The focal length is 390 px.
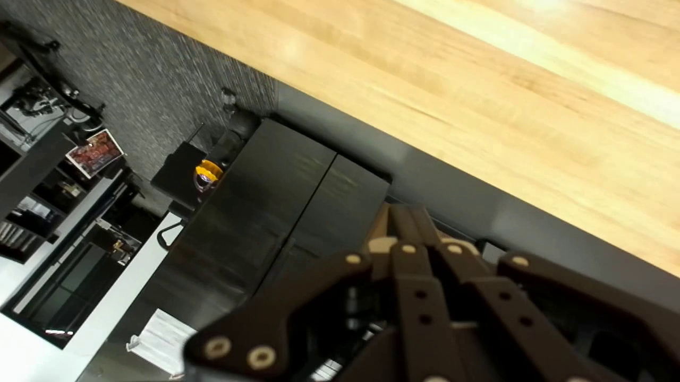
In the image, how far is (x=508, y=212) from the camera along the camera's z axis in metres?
2.20

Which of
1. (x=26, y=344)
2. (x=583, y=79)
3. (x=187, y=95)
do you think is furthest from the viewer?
(x=26, y=344)

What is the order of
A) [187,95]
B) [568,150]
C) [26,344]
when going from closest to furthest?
[568,150] < [187,95] < [26,344]

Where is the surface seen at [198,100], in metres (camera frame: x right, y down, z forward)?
(-1.057, -0.678, 2.916)

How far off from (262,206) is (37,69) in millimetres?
3279

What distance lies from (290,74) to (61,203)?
229.61 inches

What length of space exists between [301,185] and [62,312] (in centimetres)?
471.7

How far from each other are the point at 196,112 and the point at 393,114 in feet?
9.87

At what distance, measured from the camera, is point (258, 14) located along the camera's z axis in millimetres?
406

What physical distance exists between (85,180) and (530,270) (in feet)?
20.50

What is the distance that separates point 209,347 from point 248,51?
44.0cm

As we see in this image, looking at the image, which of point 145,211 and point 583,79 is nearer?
point 583,79

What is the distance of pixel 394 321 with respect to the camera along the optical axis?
0.09m

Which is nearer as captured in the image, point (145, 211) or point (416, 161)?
point (416, 161)

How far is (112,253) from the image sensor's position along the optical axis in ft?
18.34

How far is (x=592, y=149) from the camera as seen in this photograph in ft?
1.15

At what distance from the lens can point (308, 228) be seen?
89.99 inches

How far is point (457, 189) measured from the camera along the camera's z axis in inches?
88.41

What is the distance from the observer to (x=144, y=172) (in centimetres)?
565.2

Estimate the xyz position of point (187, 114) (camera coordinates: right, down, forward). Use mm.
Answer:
(-1278, -642, 3257)

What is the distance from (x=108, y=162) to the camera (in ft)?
16.84

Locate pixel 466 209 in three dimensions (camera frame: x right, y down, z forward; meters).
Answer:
(0.773, 0.116, 2.386)

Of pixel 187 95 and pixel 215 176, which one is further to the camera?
pixel 187 95
